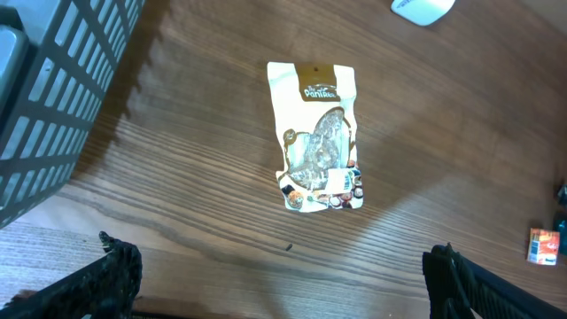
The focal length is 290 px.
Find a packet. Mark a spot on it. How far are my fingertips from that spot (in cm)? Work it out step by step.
Where the fingertips would meet: pixel (281, 261), depth ≈ 9.5 cm
Packet: pixel (312, 88), depth ≈ 42.8 cm
Forward = object depth - fingertip depth = 42.8 - 9.5 = 33.3 cm
Right of the fingertips ≈ 4.2 cm
Down from the fingertips ≈ -14.1 cm
Total distance = √(forward² + right² + down²) = √(33.3² + 4.2² + (-14.1)²) = 36.4 cm
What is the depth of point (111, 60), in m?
0.32
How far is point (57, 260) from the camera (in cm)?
34.6
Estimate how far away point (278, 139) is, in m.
0.43
